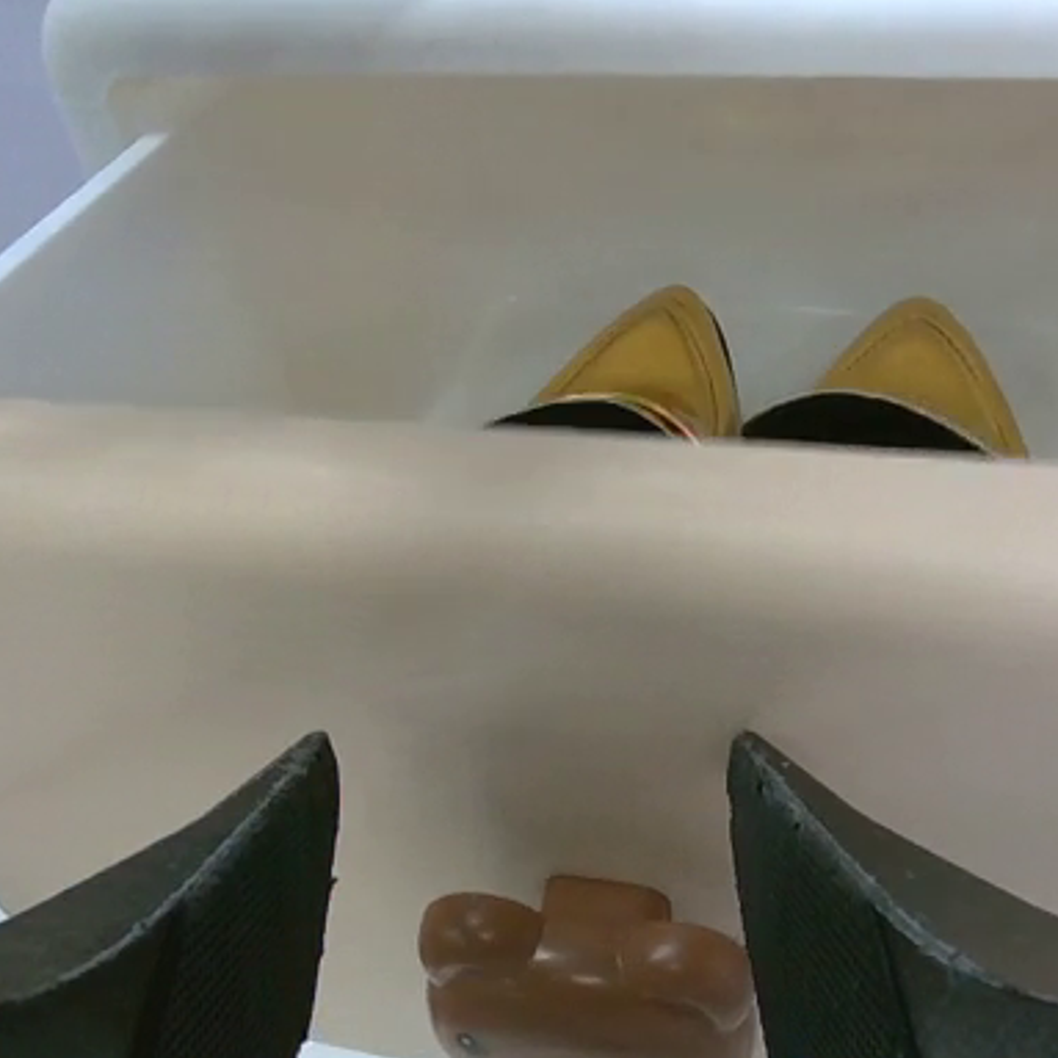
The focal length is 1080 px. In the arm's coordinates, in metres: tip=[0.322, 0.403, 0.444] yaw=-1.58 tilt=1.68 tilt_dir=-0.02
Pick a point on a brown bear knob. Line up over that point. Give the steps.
Brown bear knob: at (587, 995)
Where the gripper would land: (547, 908)
Error right in the picture ≈ 0.006 m
Error up in the picture ≈ -0.014 m
Picture right, in the arm's axes = (cos(yaw), sin(yaw)) = (cos(-1.58), sin(-1.58)) = (-0.009, -1.000)
Picture up, in the arm's axes = (-sin(yaw), cos(yaw)) = (1.000, -0.009)
Move = error right × picture right + error up × picture up = 0.006 × (-0.009, -1.000) + (-0.014) × (1.000, -0.009) = (-0.014, -0.006) m
Target = tip + move = (0.322, 0.403) + (-0.014, -0.006) = (0.308, 0.397) m
Distance to move = √((-0.014)² + (-0.006)²) = 0.015 m
Lined up to begin with (within 0.02 m)? 0.015 < 0.02, so yes
